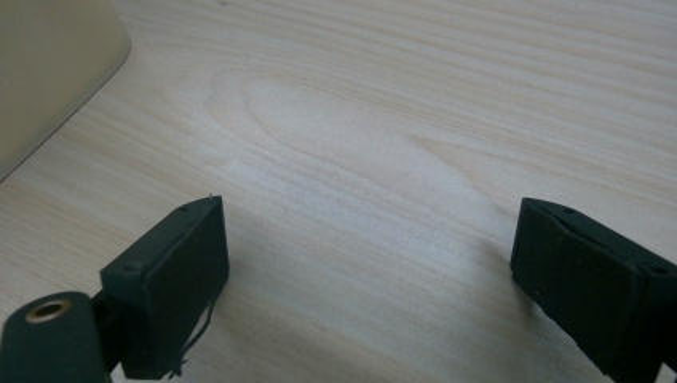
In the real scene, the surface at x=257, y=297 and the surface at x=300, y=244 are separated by 2.0 cm, point to point.
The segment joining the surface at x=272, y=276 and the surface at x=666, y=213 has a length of 12.5 cm.
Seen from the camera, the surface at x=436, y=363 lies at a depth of 9.2 cm.
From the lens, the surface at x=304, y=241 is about 10.7 cm away.
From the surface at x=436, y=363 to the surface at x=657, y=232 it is 8.1 cm.
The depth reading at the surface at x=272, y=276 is 10.2 cm.
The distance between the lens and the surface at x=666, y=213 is 10.9 cm.
